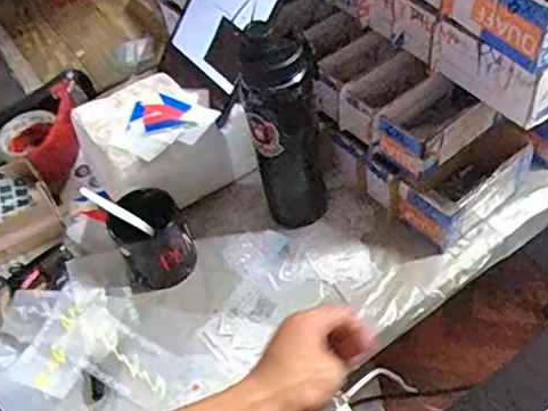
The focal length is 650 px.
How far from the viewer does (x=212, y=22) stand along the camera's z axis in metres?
0.818

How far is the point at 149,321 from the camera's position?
0.767 metres

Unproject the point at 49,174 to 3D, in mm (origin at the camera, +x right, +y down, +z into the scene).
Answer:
(-328, -46, 972)

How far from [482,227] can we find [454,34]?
0.809 ft

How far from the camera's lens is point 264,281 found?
77.9cm

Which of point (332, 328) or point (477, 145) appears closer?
point (332, 328)

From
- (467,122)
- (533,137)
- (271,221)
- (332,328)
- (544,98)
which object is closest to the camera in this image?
(332,328)

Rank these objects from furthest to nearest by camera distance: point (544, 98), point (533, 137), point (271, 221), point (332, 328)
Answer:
point (271, 221) > point (533, 137) > point (544, 98) > point (332, 328)

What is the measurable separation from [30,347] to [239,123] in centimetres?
36.1

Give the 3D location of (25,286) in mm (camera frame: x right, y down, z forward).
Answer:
(-300, 98, 807)

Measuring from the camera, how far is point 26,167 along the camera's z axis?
2.984ft

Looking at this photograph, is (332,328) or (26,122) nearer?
(332,328)

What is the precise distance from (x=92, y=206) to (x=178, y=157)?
0.700 feet

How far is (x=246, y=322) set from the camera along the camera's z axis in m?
0.754

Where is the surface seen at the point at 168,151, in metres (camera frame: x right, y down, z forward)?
(-0.126, -0.064, 0.782)

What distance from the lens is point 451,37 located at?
2.217 ft

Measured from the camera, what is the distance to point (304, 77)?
2.189 ft

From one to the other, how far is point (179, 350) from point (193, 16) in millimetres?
426

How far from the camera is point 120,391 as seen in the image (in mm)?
722

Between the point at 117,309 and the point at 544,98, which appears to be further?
the point at 117,309

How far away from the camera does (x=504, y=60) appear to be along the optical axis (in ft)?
2.068

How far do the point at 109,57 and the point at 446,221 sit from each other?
2.483 ft

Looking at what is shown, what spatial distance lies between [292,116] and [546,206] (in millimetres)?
341
